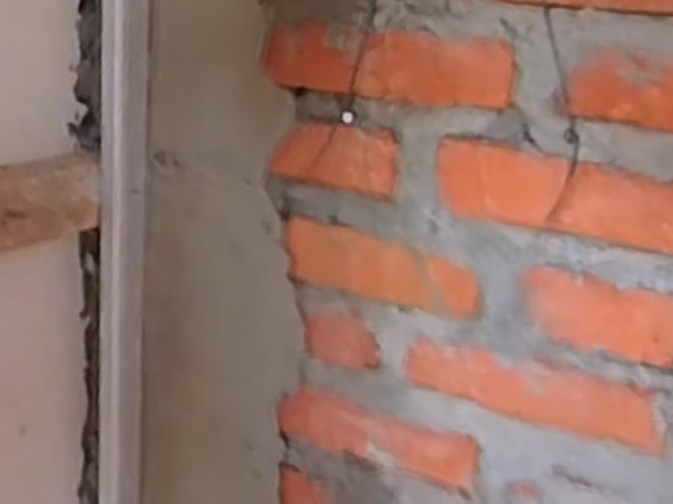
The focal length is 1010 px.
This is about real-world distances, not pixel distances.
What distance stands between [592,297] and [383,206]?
17.0cm

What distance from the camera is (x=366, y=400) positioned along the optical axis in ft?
2.646

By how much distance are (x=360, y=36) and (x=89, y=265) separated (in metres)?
0.343

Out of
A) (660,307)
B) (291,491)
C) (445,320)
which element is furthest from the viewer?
(291,491)

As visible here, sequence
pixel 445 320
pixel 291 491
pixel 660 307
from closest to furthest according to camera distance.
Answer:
1. pixel 660 307
2. pixel 445 320
3. pixel 291 491

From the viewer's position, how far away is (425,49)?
0.731 m

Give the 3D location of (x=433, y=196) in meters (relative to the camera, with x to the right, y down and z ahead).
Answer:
(0.070, -0.040, 0.752)

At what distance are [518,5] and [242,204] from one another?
0.271 meters

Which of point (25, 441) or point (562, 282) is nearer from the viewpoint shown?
point (562, 282)

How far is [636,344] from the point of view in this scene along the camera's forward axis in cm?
69.4

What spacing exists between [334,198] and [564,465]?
26.4 centimetres

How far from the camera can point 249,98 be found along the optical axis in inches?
31.79

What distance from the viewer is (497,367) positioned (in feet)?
2.464

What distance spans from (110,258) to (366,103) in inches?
10.35

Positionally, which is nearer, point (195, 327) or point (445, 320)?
point (445, 320)

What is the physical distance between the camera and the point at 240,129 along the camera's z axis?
2.688 feet

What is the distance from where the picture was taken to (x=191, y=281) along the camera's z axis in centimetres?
87.3

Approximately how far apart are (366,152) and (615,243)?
0.637 ft

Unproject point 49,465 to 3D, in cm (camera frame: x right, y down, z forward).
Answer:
(-26.8, 20.0, 91.6)

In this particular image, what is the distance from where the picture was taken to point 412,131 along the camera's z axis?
2.471ft

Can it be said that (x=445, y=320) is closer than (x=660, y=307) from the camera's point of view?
No

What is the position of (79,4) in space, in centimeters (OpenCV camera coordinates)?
(-21.8, -21.0, 85.0)

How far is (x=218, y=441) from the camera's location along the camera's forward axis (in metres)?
0.887
